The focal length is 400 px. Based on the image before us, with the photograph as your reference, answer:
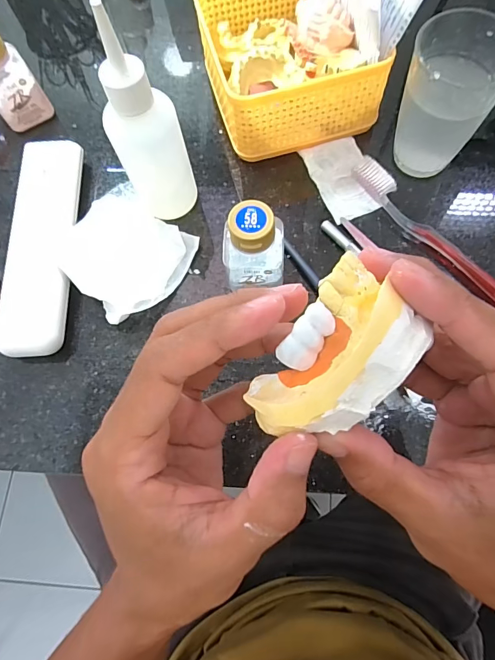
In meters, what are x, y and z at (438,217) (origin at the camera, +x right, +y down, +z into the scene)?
(0.156, -0.091, 0.321)

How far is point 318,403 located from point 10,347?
256 mm

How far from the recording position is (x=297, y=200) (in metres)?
0.34

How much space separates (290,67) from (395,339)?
28.1 centimetres

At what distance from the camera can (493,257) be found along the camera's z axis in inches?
12.03

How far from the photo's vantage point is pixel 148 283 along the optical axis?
0.32m

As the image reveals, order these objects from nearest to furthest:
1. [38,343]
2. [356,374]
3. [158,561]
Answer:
1. [356,374]
2. [158,561]
3. [38,343]

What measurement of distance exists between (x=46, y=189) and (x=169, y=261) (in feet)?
0.38

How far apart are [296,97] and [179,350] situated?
0.26m

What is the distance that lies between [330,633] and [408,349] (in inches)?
13.53

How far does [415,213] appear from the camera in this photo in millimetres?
324

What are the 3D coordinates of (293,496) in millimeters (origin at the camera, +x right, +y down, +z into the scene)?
(15, 54, 128)

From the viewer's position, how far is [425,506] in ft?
0.46

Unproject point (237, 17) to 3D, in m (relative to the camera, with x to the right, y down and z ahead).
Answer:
(-0.008, -0.273, 0.357)

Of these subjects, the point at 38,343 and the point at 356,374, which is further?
the point at 38,343

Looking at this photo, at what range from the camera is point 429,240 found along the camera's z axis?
0.31m

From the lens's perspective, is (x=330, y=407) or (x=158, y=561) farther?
(x=158, y=561)

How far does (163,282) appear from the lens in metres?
0.32

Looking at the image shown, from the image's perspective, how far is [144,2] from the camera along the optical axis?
0.46 meters

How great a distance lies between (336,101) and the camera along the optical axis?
31.2 cm

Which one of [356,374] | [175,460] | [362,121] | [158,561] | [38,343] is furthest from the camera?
[362,121]

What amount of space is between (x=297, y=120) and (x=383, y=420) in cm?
24.0

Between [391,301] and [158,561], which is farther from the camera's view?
[158,561]
